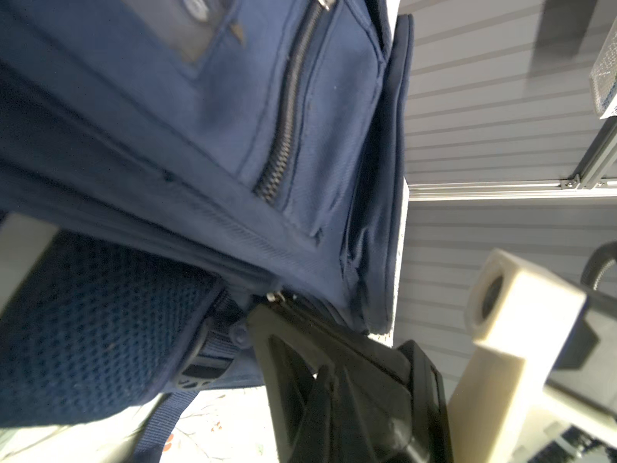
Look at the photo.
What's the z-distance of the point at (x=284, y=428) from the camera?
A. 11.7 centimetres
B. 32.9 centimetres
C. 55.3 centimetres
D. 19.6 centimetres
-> A
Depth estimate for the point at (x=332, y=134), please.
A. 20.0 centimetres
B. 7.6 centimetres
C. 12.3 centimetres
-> C
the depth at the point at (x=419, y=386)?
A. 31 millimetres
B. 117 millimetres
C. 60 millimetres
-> B
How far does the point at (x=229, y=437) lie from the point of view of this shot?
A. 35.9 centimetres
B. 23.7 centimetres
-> B
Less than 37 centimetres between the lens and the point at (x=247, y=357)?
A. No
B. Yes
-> B
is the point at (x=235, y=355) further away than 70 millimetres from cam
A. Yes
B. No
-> A
